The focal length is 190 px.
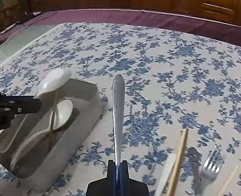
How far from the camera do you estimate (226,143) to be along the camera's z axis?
0.897ft

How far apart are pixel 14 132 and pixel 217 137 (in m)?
0.367

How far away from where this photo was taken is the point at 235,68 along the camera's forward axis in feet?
1.410

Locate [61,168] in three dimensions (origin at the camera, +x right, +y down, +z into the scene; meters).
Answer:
(-0.093, 0.108, 0.265)

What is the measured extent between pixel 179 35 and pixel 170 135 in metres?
0.413

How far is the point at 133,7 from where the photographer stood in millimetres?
1257

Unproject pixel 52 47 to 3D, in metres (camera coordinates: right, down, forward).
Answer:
(-0.249, -0.193, 0.634)

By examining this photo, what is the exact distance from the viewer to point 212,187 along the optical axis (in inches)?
8.77

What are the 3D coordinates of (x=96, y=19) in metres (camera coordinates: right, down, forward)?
(-0.153, -0.520, 1.141)

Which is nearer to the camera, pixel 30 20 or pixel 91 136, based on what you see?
pixel 91 136

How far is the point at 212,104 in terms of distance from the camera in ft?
1.124

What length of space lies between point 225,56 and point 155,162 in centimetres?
39.5

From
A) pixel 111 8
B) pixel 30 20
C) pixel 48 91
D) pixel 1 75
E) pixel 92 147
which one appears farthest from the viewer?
pixel 30 20

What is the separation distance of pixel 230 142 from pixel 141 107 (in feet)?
0.586

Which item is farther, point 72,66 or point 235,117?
point 72,66

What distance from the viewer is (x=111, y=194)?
0.087 meters

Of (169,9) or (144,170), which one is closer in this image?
(144,170)

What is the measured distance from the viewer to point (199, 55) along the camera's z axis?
0.484 meters

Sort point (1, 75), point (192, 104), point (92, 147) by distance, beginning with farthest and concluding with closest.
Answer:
point (1, 75), point (192, 104), point (92, 147)

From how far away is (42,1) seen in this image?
1.639 m

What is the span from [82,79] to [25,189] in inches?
11.27

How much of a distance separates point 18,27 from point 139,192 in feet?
5.570

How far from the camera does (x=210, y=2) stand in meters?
0.980
